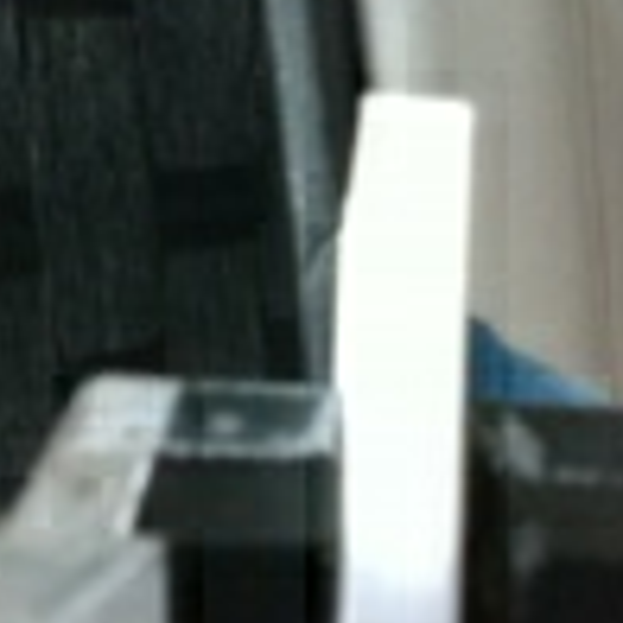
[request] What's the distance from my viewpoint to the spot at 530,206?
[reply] 224 mm.
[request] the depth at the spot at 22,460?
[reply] 322 mm.
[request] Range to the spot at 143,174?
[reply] 315 mm.
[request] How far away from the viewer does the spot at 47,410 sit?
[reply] 321 mm.
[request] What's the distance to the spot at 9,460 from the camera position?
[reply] 321 mm.
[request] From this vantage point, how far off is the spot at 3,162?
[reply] 296 mm.
